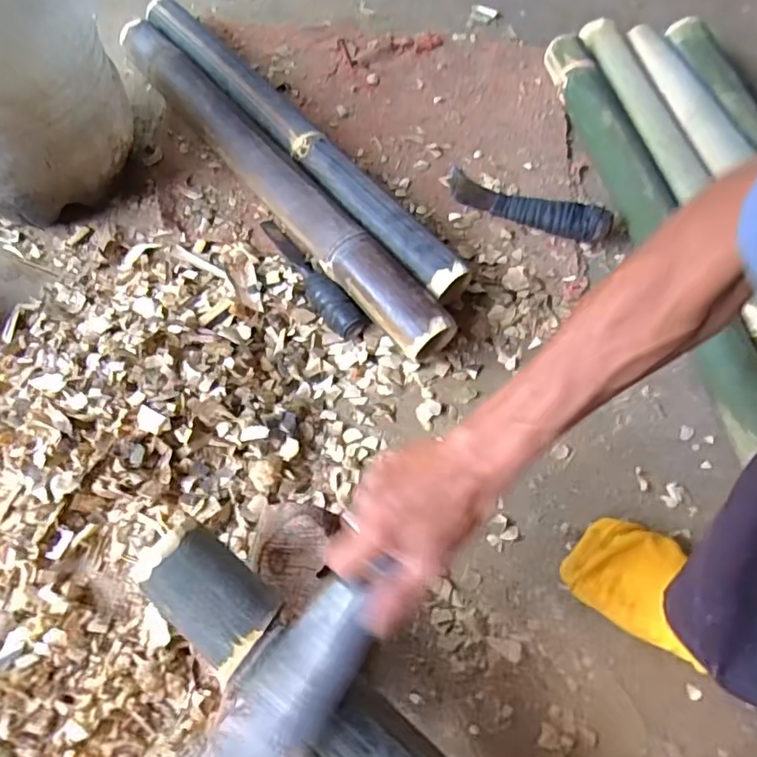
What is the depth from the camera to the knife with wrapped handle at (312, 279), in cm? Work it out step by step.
Edges: (260, 223), (361, 335)
Real size across the view: about 17.4 cm
Size in pixels = sqrt((361 - 260)^2 + (335 - 223)^2) = 151 px
Focal length: about 580 px
Distance from the camera = focal length * real size / size in pixels = 580 * 17.4 / 151 = 66.8 cm
